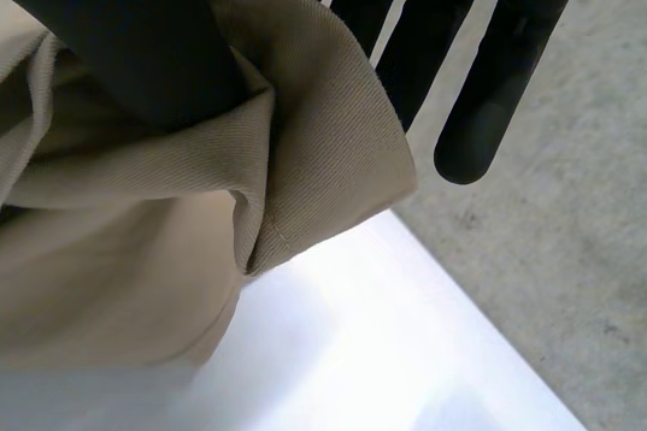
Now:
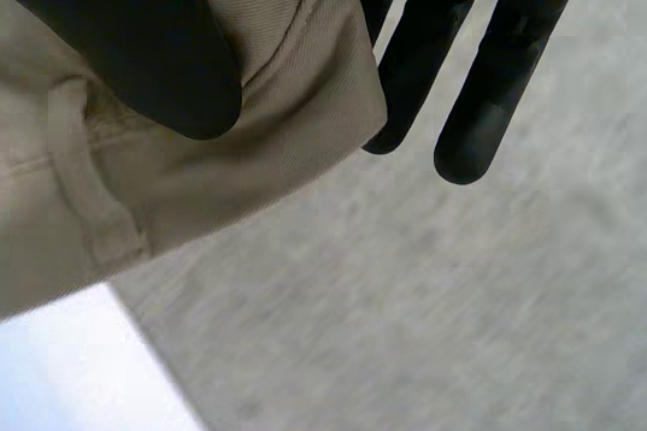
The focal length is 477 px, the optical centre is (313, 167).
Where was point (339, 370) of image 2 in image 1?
[569, 176]
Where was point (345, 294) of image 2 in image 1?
[575, 96]
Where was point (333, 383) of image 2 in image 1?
[562, 190]
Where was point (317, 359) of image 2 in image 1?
[543, 167]
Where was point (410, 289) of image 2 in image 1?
out of view
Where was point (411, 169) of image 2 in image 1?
out of view
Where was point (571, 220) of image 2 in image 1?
out of view
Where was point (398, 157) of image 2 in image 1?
out of view
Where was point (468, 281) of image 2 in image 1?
out of view
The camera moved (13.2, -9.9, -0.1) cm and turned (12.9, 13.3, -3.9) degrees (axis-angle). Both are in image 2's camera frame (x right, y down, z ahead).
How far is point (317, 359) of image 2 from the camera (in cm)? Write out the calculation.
Same point in image 1: (543, 167)
Lens distortion: small
Corrected for the turn = (543, 167) rotated by (-12.9, -13.3, 3.9) degrees = (418, 284)
Shift in x = 418 - 317 = 101 px
Pixels from centre = 418 - 313 = 105 px
Depth = (focal length × move right - pixels from centre × move ahead) / shift = (477 × 13.2 - 105 × (-0.1)) / 101 = (6296.4 - (-10.5)) / 101 = 6306.9 / 101 = 62.4 cm
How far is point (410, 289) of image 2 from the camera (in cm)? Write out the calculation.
Same point in image 1: out of view, so can't triangulate
Depth ≈ 59.7 cm
